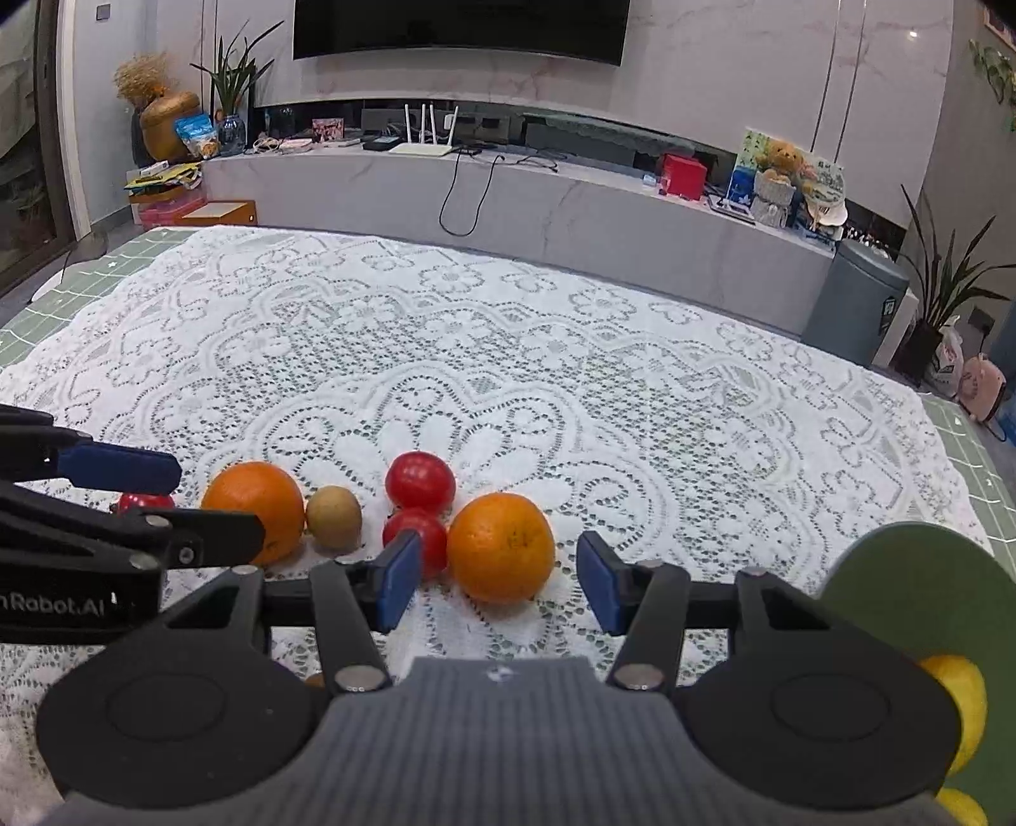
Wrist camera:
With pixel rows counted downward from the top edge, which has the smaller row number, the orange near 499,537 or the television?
the television
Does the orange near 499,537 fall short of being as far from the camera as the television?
yes
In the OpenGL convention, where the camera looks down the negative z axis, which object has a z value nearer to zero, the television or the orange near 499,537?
the orange
